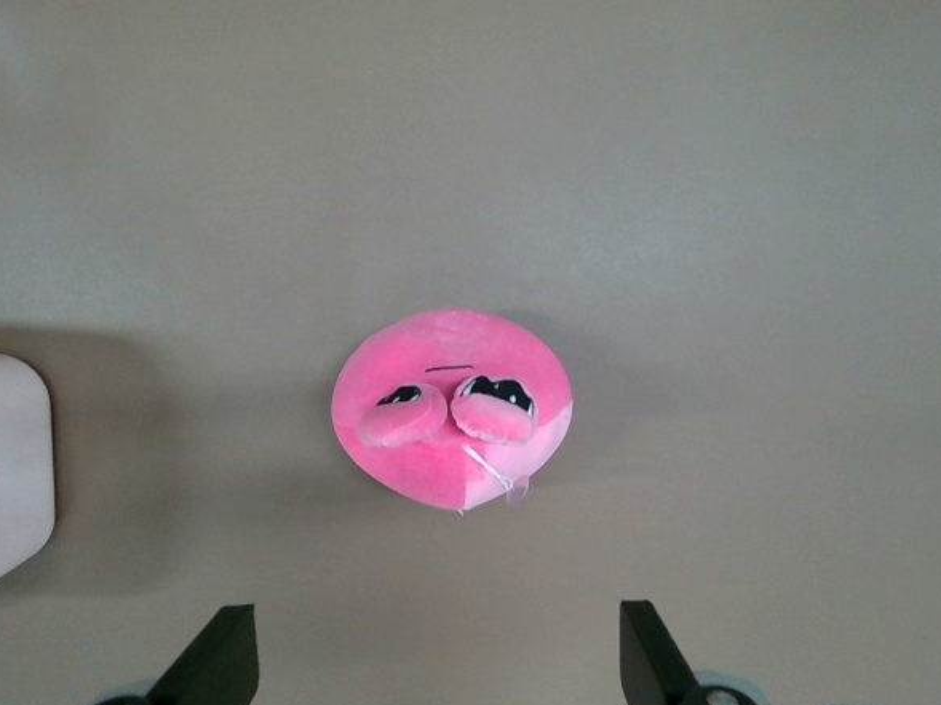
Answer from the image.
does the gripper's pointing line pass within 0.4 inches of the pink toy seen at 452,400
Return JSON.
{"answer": false}
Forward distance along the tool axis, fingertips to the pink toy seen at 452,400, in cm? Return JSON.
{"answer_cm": 24.6}
